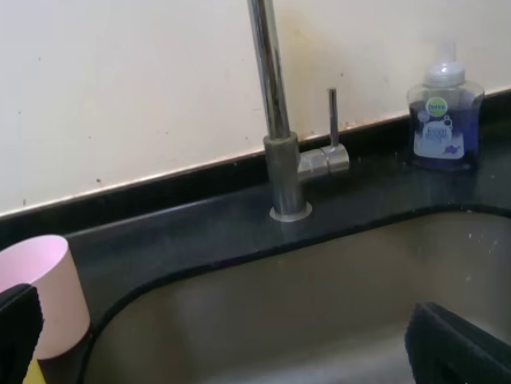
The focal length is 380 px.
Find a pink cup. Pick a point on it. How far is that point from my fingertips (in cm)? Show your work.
Where the fingertips would meet: pixel (224, 315), depth: about 9.7 cm
Pink cup: pixel (34, 263), depth: about 33.7 cm
Ahead = object depth - fingertip depth = 33.7 - 9.7 = 24.0 cm
Right of the fingertips: about -17.0 cm
Down from the fingertips: about 3.9 cm
Distance = sqrt(ahead^2 + right^2 + down^2) = sqrt(24.0^2 + (-17.0)^2 + 3.9^2) = 29.7 cm
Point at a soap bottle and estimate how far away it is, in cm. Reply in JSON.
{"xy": [445, 100], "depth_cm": 44.2}
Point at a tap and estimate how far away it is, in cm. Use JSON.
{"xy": [293, 167], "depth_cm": 42.0}
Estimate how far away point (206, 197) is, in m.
0.515
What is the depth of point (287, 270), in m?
0.403
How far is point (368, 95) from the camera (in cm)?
51.2
